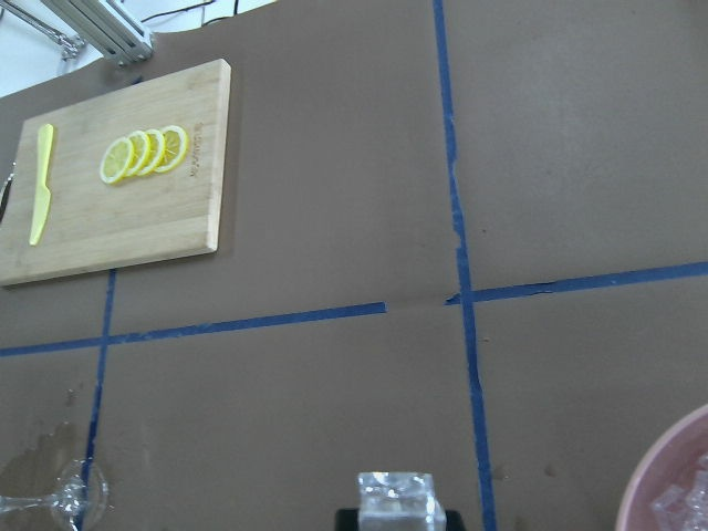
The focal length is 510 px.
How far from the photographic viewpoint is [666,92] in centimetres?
42.7

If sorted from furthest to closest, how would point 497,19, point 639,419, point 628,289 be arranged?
point 497,19 → point 628,289 → point 639,419

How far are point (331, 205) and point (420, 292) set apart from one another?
0.13 metres

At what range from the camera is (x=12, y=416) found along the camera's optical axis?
576 mm

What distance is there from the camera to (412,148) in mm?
498

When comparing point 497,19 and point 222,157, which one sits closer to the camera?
point 497,19

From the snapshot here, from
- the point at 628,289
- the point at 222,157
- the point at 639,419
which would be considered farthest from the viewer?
the point at 222,157

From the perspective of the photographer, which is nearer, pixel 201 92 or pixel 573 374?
pixel 573 374

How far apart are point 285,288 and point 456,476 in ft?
0.75

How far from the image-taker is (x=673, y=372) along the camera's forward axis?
366mm

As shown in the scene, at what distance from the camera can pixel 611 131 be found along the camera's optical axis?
1.424ft

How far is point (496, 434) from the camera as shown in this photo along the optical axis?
39.5 cm

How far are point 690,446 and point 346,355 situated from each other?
0.26m

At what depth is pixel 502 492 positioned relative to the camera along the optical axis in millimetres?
381

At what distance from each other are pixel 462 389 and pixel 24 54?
106.7 centimetres

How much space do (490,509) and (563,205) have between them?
0.25 metres

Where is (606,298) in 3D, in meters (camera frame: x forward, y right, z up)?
(0.397, 0.195, -0.027)

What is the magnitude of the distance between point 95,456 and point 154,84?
43.7 centimetres

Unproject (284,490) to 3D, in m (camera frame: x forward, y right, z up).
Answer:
(0.439, -0.060, -0.195)

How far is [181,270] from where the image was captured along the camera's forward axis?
1.815 ft

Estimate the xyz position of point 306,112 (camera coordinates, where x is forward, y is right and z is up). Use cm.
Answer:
(55.9, -5.3, 16.6)

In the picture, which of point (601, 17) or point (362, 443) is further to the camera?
point (601, 17)

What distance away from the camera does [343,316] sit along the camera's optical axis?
47.0cm
